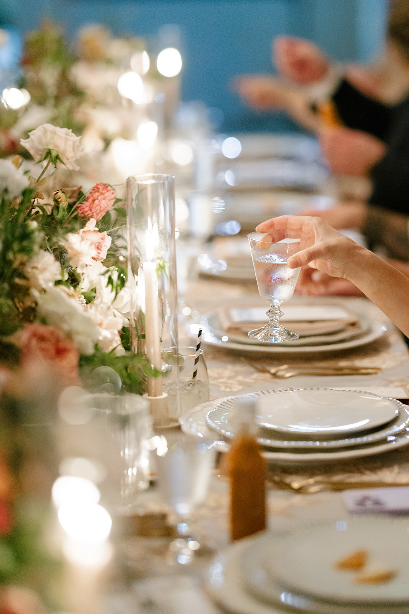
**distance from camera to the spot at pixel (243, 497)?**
Roughly 1.14 m

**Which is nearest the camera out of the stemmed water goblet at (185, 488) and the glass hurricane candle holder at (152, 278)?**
The stemmed water goblet

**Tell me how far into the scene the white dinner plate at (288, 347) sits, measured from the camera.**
Roughly 1.68 m

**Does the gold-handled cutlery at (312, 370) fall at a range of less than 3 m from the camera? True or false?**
True

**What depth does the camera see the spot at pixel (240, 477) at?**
Roughly 1.14 m

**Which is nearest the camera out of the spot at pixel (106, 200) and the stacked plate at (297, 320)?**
The spot at pixel (106, 200)

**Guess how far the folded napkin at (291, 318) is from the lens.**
Roughly 1.77 m

